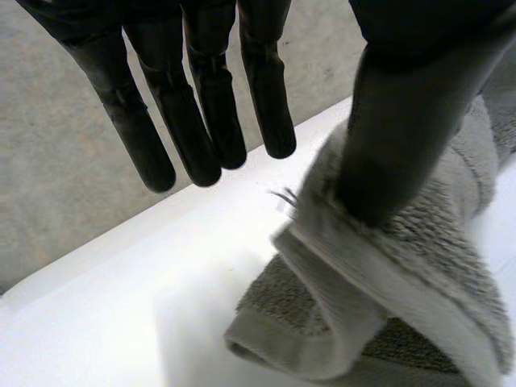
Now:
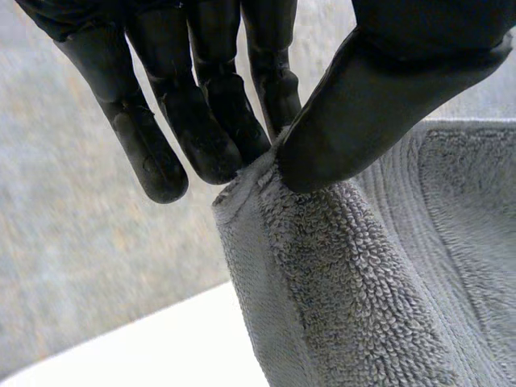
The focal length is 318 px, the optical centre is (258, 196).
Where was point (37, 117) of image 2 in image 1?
out of view
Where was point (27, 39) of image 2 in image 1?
out of view
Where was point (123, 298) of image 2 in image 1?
[107, 201]
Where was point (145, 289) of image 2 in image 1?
[126, 190]
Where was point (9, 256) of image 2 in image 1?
out of view
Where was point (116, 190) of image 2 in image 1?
[70, 93]
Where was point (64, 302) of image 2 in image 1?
[50, 211]
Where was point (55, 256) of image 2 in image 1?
[26, 169]
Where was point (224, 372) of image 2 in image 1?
[202, 238]
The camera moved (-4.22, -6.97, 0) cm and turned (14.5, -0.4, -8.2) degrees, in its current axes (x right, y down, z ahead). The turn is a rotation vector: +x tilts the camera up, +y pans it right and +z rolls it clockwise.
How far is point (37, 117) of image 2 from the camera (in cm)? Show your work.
In image 1: out of view, so can't triangulate
Depth by eye ≈ 51.9 cm
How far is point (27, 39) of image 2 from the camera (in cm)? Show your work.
In image 1: out of view, so can't triangulate
Depth by eye ≈ 51.2 cm
